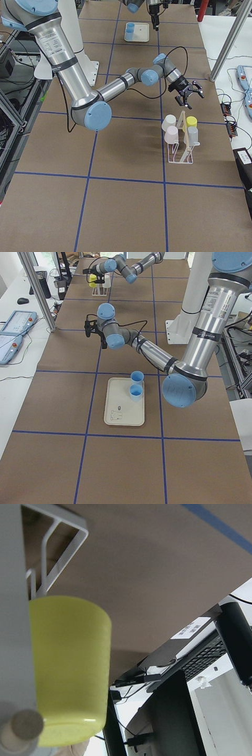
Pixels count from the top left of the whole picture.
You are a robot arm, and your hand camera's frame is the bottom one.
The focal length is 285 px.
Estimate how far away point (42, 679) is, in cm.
15.9
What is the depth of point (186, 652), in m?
0.859
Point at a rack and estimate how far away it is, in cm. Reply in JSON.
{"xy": [8, 599], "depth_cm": 15.2}
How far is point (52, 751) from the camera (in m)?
0.223
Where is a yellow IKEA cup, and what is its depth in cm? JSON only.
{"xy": [71, 667], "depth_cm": 16.9}
